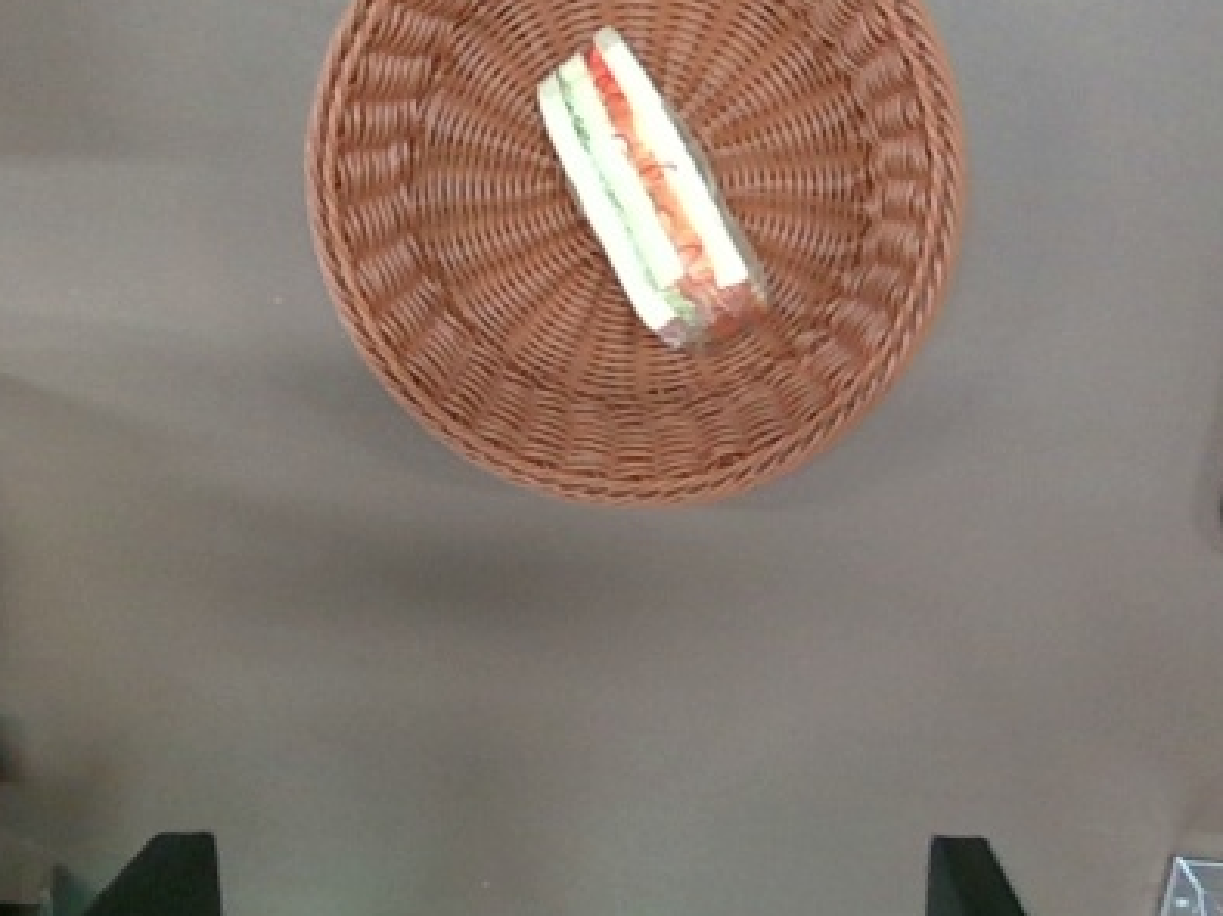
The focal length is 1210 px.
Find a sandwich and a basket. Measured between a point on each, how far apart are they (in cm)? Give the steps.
Sandwich: pixel (644, 197), depth ≈ 49.3 cm
Basket: pixel (433, 330), depth ≈ 58.6 cm
Difference across the image ≈ 11.4 cm
Depth difference = 58.6 - 49.3 = 9.3 cm
Distance = √(difference across the image² + depth difference²) = √(11.4² + 9.3²) = 14.7 cm
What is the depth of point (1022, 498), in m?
0.64
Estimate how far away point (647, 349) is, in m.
0.60
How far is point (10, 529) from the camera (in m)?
0.65
